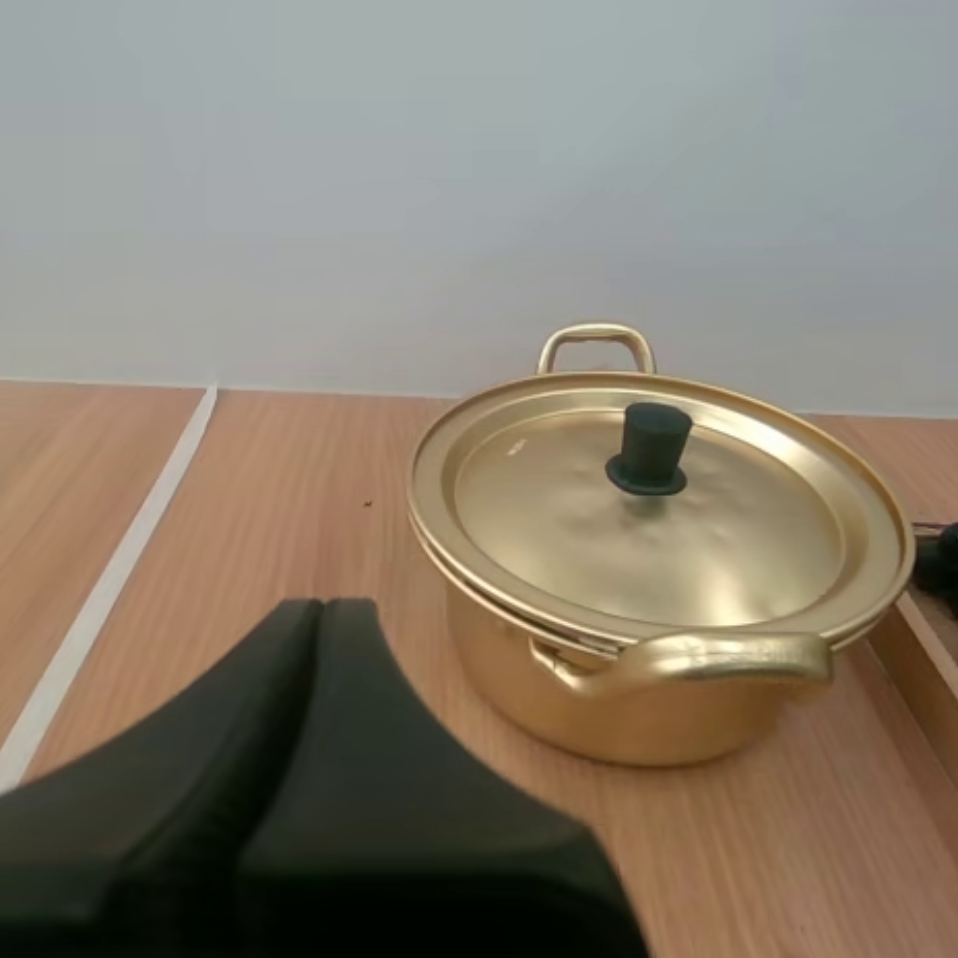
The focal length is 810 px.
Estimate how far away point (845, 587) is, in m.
0.241
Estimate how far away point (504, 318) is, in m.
0.474
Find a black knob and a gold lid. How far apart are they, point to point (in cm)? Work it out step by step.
Black knob: pixel (657, 430), depth ≈ 26.7 cm
Gold lid: pixel (785, 535), depth ≈ 26.5 cm
Offset in the image plane ≈ 5.5 cm
Depth offset = 26.7 - 26.5 = 0.2 cm
Straight-line distance = sqrt(offset in the image plane^2 + depth offset^2) = sqrt(5.5^2 + 0.2^2) = 5.5 cm
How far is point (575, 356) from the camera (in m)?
0.483
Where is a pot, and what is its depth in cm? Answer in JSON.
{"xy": [661, 554], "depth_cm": 25.3}
